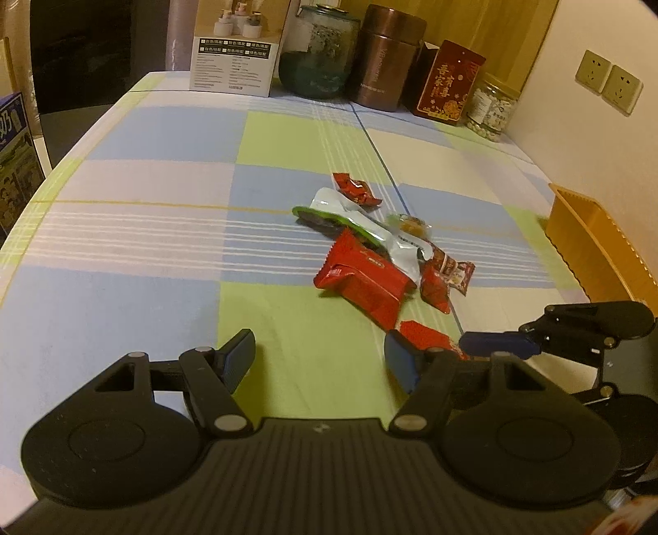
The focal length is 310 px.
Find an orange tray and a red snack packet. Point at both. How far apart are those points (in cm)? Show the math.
Orange tray: pixel (583, 233), depth ≈ 27.7 cm
Red snack packet: pixel (364, 277), depth ≈ 20.0 cm
Difference across the image ≈ 30.2 cm
Depth difference = 27.7 - 20.0 = 7.7 cm
Straight-line distance = √(difference across the image² + depth difference²) = √(30.2² + 7.7²) = 31.2 cm
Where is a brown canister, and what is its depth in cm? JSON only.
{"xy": [389, 34], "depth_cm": 40.7}
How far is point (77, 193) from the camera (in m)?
0.22
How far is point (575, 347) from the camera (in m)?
0.14
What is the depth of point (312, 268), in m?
0.23
